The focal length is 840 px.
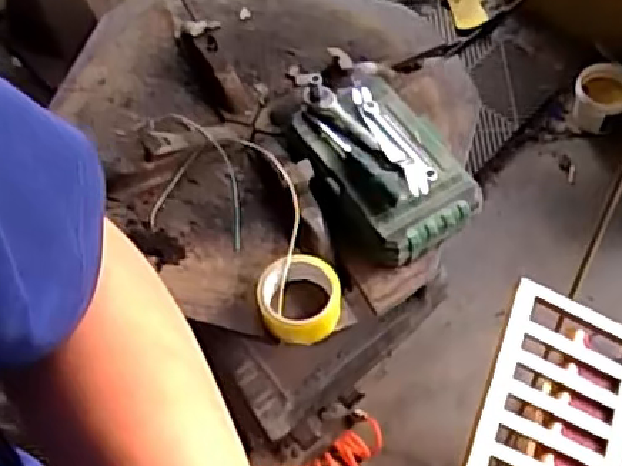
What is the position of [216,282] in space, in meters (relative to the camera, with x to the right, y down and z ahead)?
(-0.110, 0.058, 0.986)

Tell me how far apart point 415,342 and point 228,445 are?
1205 millimetres

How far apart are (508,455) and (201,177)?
0.56m

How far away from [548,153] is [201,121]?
3.107 feet

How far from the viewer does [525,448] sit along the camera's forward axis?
115.2cm

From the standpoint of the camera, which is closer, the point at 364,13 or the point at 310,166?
the point at 310,166

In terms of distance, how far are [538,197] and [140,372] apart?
147.5cm

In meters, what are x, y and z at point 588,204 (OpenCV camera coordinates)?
(0.572, -0.059, 1.712)

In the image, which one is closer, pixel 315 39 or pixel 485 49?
pixel 315 39

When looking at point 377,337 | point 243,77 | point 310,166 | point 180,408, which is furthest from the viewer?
point 377,337

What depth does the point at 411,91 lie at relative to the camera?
43.13 inches

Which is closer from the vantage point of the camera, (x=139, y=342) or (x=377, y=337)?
(x=139, y=342)

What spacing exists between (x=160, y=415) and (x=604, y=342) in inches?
39.07

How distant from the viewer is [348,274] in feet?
3.17

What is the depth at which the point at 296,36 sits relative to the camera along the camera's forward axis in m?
1.15

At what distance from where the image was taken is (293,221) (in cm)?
98.8

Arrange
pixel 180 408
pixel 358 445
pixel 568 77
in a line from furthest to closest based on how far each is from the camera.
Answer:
1. pixel 568 77
2. pixel 358 445
3. pixel 180 408

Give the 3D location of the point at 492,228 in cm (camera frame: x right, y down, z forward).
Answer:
(37.5, -0.9, 172.6)

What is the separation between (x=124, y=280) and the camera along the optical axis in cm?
42.0

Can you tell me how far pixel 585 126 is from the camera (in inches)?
69.22

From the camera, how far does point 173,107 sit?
1.08 meters

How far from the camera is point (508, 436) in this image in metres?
1.15

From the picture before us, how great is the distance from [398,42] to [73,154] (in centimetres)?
76.5
